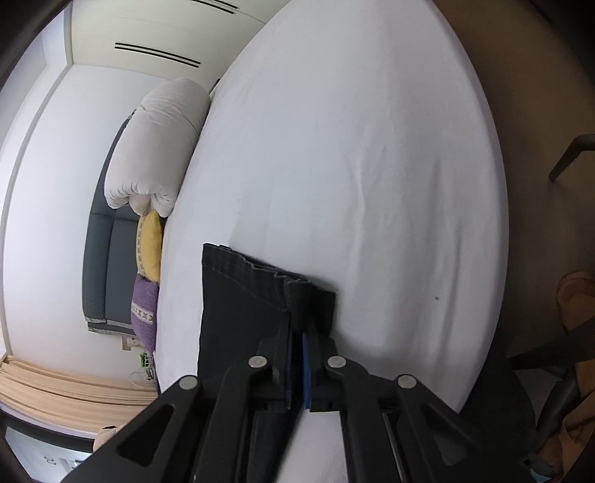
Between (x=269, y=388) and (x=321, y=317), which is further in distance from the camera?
(x=321, y=317)

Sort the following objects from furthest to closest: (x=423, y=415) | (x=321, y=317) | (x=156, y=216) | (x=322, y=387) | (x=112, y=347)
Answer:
(x=112, y=347), (x=156, y=216), (x=321, y=317), (x=322, y=387), (x=423, y=415)

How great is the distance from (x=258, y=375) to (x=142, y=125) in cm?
98.2

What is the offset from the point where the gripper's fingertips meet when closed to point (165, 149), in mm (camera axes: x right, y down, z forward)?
(-500, -438, 559)

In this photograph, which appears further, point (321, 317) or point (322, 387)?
point (321, 317)

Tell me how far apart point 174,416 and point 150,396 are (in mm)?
2122

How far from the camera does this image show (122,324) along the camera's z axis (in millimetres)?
1429

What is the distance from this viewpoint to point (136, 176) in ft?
2.158

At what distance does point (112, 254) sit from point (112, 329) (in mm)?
628

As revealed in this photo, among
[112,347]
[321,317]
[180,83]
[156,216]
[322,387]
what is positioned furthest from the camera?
[112,347]

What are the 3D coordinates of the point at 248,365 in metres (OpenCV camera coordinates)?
(-0.019, 0.041, 0.080)

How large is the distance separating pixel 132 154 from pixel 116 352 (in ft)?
5.897

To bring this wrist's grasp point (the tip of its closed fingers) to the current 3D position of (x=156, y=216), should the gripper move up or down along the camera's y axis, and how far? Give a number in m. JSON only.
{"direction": "up", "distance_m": 0.245}

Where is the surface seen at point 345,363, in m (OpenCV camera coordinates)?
(0.018, 0.041, 0.081)

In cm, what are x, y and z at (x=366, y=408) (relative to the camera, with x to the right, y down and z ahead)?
(2.0, 4.5, 5.6)

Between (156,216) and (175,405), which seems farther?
(156,216)

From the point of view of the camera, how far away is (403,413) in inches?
2.12

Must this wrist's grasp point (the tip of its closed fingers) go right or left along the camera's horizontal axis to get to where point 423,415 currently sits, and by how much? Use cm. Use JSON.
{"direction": "right", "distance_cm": 3.6}

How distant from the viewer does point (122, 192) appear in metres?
0.690

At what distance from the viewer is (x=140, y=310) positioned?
1.017 meters

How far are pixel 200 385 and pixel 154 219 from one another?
3.962ft

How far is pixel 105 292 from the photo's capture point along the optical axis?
1.345 meters

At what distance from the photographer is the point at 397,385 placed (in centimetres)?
6.5

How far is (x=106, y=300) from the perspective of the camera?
135.0 cm

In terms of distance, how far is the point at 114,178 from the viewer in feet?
2.137

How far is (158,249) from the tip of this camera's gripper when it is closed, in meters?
1.168

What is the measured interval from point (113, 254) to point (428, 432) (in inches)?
79.31
